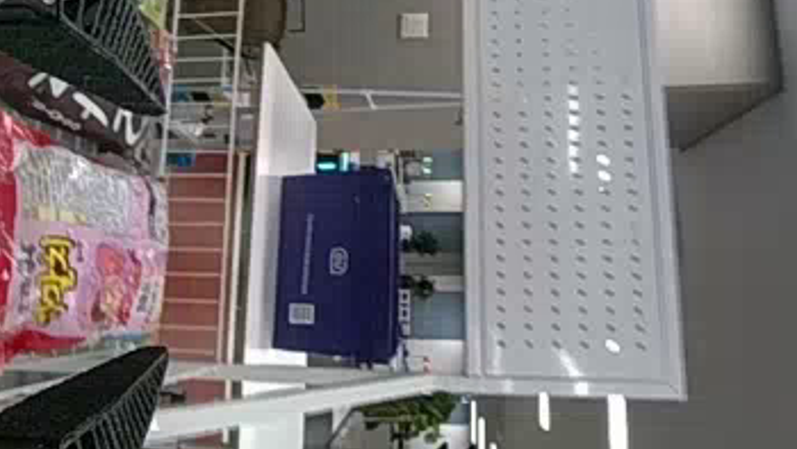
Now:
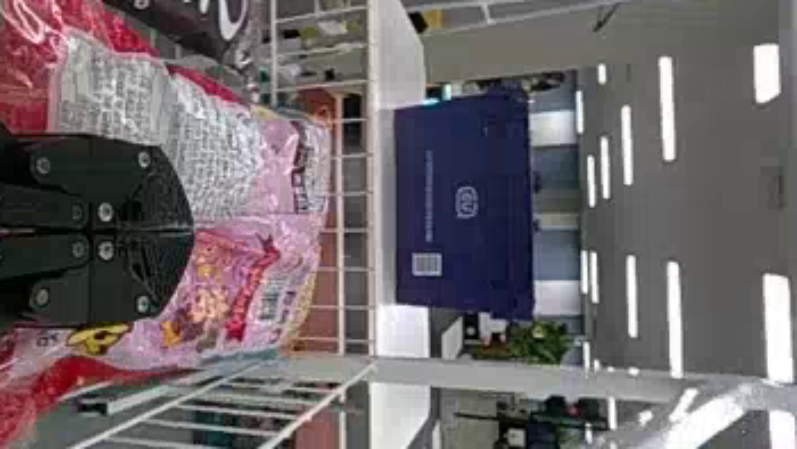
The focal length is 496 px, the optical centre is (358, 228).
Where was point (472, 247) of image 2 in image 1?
[341, 299]
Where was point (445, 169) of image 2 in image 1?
[321, 231]
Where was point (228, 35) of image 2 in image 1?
[131, 142]
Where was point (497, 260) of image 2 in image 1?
[361, 312]
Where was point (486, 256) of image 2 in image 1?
[352, 308]
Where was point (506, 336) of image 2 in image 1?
hidden
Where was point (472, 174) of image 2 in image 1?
[344, 236]
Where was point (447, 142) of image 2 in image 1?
[325, 208]
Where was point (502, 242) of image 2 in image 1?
[366, 296]
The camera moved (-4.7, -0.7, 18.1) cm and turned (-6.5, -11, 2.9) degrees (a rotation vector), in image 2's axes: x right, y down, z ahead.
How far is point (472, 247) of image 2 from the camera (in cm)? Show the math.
Match in image 1: (341, 299)
Lens distortion: small
Corrected for the turn = (341, 299) rotated by (6.5, 11, -2.9) degrees = (439, 241)
Parallax in x = 439 - 472 = -33 px
Pixels from centre = 439 - 358 = 81 px
Depth = (focal length * move right - pixels from centre * move ahead) / parallax = (496 * (-4.7) - 81 * 18.1) / (-33) = (-2331.2 - 1466.1) / (-33) = -3797.3 / (-33) = 115.1 cm
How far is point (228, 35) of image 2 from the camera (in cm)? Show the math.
Match in image 1: (131, 142)
Lens distortion: small
Corrected for the turn = (131, 142) rotated by (6.5, 11, -2.9) degrees = (229, 99)
Parallax in y = 99 - 35 = 64 px
Pixels from centre = 99 - 228 = -129 px
Depth = (focal length * move down - pixels from centre * move ahead) / parallax = (496 * (-0.7) - (-129) * 18.1) / 64 = (-347.2 - (-2334.9)) / 64 = 1987.7 / 64 = 31.1 cm
